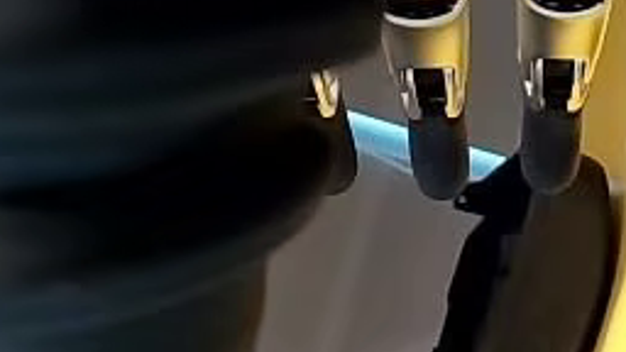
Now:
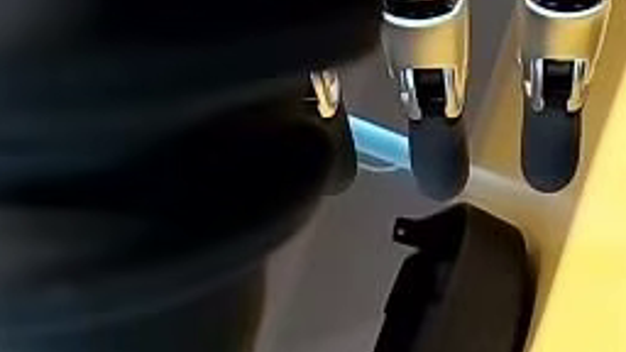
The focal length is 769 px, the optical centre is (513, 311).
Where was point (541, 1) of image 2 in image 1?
on the gripper
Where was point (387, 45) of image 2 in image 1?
on the gripper
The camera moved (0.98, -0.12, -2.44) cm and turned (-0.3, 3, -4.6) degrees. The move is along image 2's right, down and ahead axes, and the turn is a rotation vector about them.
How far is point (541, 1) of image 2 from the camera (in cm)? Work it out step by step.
In image 1: it moves with the camera, so can't triangulate
Estimated depth ~ 14.0 cm
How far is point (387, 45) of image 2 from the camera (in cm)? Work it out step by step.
In image 1: it moves with the camera, so can't triangulate
Estimated depth ~ 14.8 cm
